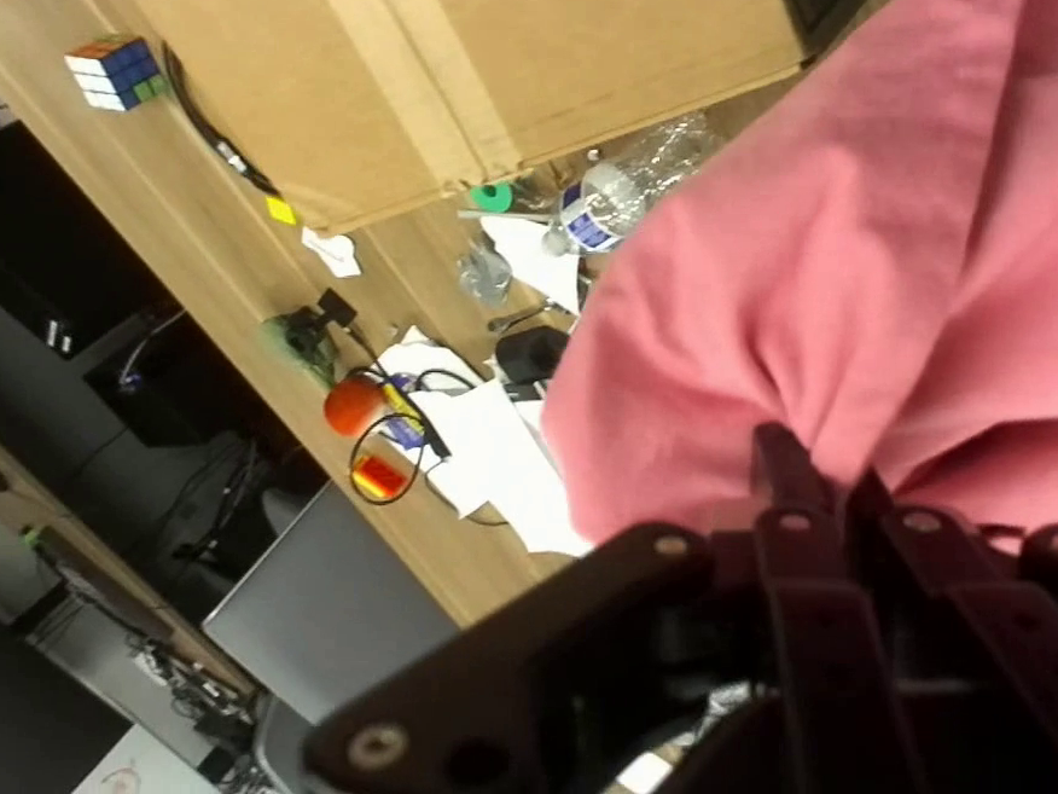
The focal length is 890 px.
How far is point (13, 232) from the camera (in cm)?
216.5
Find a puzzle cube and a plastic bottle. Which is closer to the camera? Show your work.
Puzzle cube: at (120, 79), depth ~ 93.7 cm
Plastic bottle: at (629, 179), depth ~ 71.7 cm
Depths: 71.7 < 93.7
Closer to the camera: plastic bottle
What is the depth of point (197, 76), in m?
0.513
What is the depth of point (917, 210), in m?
0.149
